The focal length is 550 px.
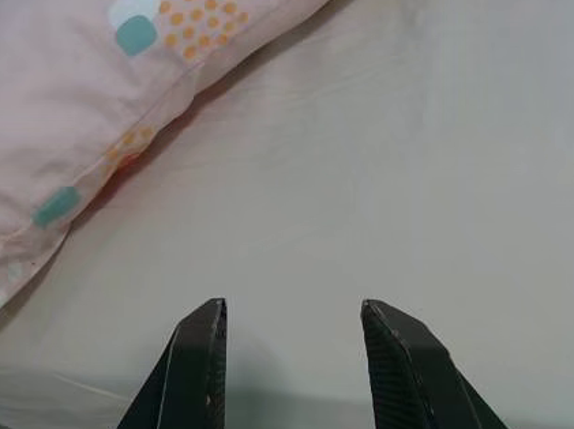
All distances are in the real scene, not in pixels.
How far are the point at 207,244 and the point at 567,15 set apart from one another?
29.3cm

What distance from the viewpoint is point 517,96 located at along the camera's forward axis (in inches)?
14.89

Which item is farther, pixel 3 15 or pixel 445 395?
pixel 3 15

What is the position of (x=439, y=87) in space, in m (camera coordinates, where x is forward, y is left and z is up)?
(0.393, -0.103, 0.086)

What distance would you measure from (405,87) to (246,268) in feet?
0.553

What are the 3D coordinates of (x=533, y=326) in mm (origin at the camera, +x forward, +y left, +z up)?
(309, -134, -61)

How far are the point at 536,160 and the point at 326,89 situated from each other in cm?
14.9

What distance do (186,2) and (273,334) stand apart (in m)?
0.216

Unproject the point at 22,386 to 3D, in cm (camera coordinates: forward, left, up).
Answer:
(39.3, 19.7, -12.8)

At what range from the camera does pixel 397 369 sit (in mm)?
90

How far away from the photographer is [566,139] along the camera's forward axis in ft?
1.171

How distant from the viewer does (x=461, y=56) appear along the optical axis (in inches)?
15.77

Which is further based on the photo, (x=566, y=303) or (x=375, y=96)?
(x=375, y=96)

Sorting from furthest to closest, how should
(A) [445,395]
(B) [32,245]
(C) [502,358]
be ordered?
(B) [32,245] > (C) [502,358] > (A) [445,395]

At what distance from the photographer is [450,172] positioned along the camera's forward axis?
364mm

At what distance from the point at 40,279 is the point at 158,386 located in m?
0.356

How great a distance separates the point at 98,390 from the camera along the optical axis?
0.374 metres

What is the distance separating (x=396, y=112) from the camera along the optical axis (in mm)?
391

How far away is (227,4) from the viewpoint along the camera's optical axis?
1.186 feet

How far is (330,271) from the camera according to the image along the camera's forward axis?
1.165 feet

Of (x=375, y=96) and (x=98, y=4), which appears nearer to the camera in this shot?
(x=98, y=4)

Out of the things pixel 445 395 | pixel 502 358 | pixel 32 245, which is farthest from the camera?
pixel 32 245

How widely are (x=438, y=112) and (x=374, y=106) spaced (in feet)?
0.142
